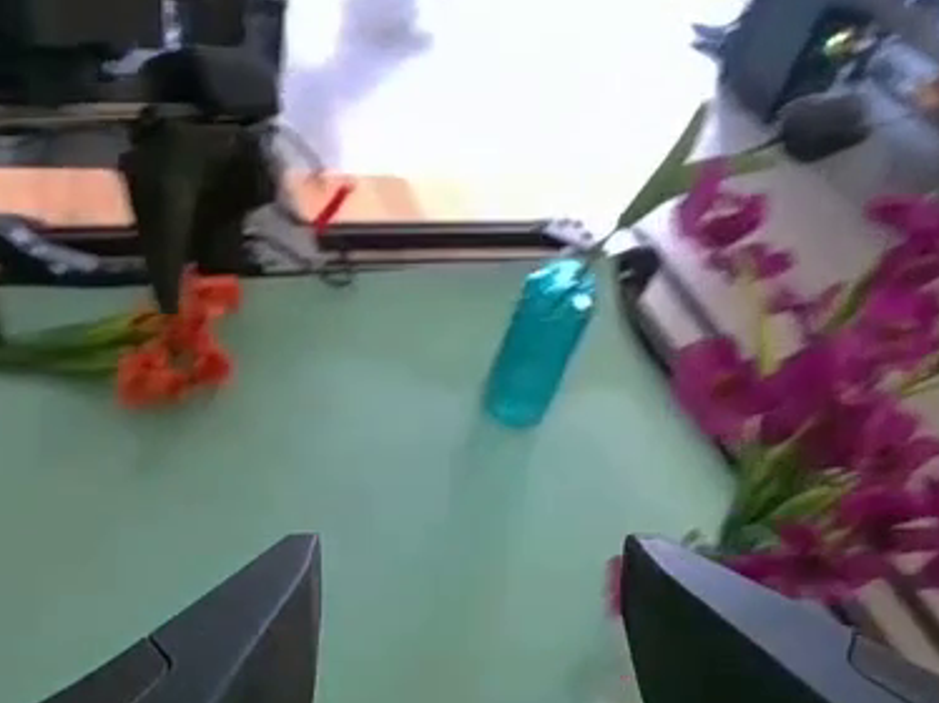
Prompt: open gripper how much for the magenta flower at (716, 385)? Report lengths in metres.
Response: 0.033 meters

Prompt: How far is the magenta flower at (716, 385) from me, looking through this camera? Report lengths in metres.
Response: 0.286 meters

